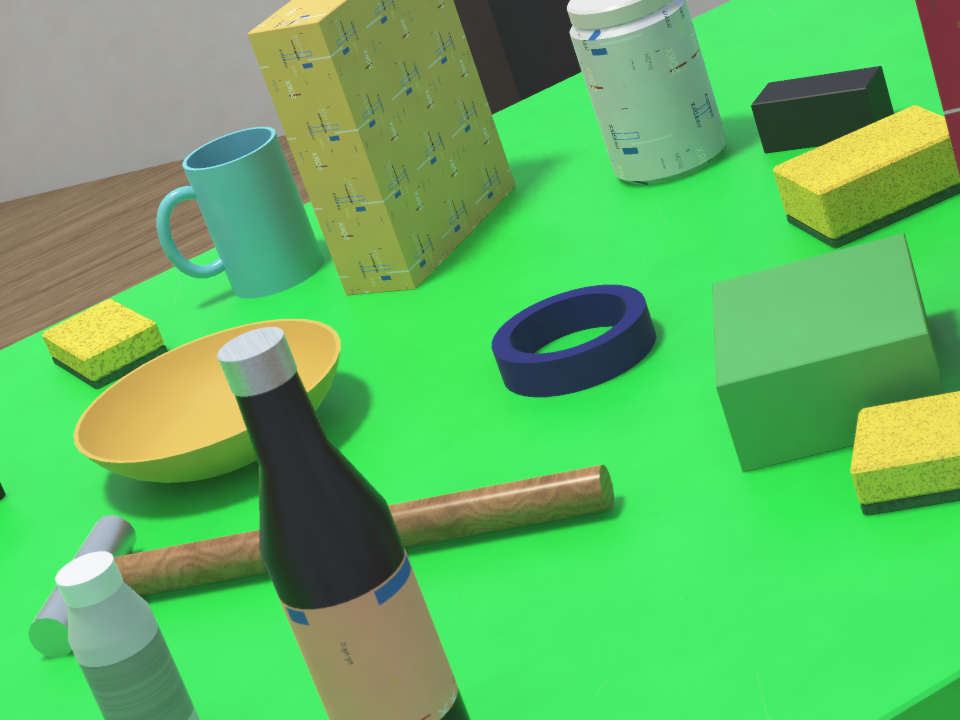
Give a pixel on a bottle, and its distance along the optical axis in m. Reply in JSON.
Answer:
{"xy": [335, 553], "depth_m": 0.991}

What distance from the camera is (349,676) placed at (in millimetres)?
1016

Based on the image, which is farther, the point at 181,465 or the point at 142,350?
the point at 142,350

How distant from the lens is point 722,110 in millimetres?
1751

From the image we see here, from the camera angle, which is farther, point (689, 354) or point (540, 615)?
point (689, 354)

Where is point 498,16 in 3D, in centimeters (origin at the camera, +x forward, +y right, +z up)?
(267.4, 2.1, 39.8)

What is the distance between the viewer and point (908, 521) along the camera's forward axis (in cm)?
113.7

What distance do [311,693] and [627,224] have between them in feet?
1.774

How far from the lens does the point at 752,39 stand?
187.9 centimetres

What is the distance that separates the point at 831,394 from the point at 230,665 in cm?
34.8

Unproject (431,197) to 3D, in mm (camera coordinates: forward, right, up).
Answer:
(1646, -35, 116)

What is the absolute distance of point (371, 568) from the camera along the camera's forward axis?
3.281 ft

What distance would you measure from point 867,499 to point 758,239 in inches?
15.34

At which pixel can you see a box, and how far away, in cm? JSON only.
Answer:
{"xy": [820, 108], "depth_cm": 160.5}

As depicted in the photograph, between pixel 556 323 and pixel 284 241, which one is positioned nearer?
pixel 556 323

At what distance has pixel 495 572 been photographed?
1.224 metres

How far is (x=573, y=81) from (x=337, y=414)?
556mm

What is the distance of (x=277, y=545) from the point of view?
39.30 inches

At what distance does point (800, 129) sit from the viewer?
1620 millimetres
